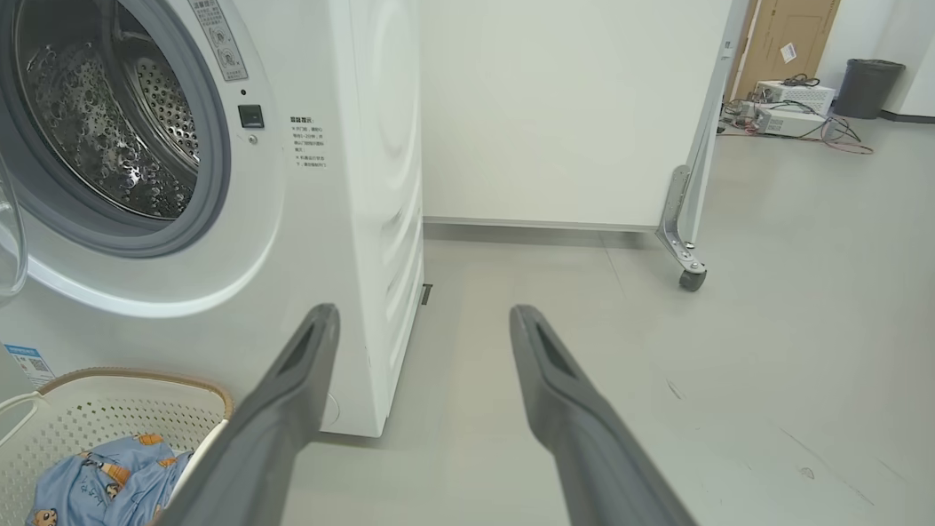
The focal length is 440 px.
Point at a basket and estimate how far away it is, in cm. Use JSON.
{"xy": [98, 405], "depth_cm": 61.2}
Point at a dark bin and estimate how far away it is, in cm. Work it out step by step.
Position in the image: (871, 75)
Opposite edges: (861, 117), (878, 59)
Size in the image = sqrt((878 - 861)^2 + (117 - 59)^2) = 60 px
True size: about 28.6 cm
Distance from the camera = focal length * true size / size in the image = 440 * 28.6 / 60 = 209.7 cm
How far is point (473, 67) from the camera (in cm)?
94.2
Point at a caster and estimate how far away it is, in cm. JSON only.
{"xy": [689, 279], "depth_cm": 96.1}
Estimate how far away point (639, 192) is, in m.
1.04
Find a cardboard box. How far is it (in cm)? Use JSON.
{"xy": [792, 5], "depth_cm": 226.1}
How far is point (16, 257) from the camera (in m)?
0.38
